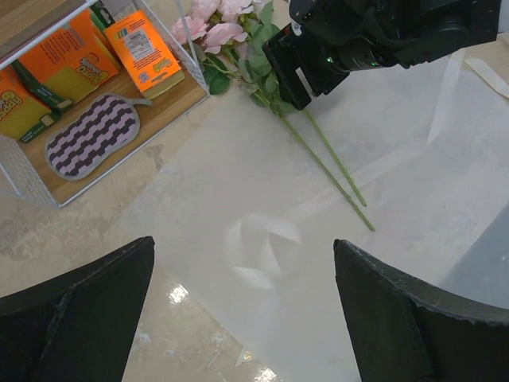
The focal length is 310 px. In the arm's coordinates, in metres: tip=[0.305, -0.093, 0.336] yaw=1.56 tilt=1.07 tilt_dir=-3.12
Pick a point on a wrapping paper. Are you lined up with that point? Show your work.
Wrapping paper: pixel (244, 218)
Going straight down, the gripper lands at: (263, 258)
Offset right in the image ≈ -0.029 m
Offset up in the image ≈ 0.061 m
Image right, in the arm's axes = (cos(yaw), sin(yaw)) = (cos(1.56), sin(1.56)) = (0.011, 1.000)
Image up, in the arm's axes = (-sin(yaw), cos(yaw)) = (-1.000, 0.011)
Move = offset right × image right + offset up × image up = -0.029 × (0.011, 1.000) + 0.061 × (-1.000, 0.011) = (-0.061, -0.028) m
New position = tip + move = (0.305, -0.093) + (-0.061, -0.028) = (0.244, -0.121) m
Distance to move = √((-0.061)² + (-0.028)²) = 0.067 m
Lined up (within 0.02 m)? 0.067 ≥ 0.02, so no
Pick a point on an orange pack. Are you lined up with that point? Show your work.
Orange pack: pixel (149, 61)
Going straight down, the gripper lands at: (263, 258)
Offset right in the image ≈ -0.169 m
Offset up in the image ≈ 0.288 m
Image right, in the arm's axes = (cos(yaw), sin(yaw)) = (cos(1.56), sin(1.56)) = (0.011, 1.000)
Image up, in the arm's axes = (-sin(yaw), cos(yaw)) = (-1.000, 0.011)
Move = offset right × image right + offset up × image up = -0.169 × (0.011, 1.000) + 0.288 × (-1.000, 0.011) = (-0.290, -0.166) m
New position = tip + move = (0.305, -0.093) + (-0.290, -0.166) = (0.015, -0.259) m
Distance to move = √((-0.290)² + (-0.166)²) = 0.334 m
Lined up (within 0.02 m)? 0.334 ≥ 0.02, so no
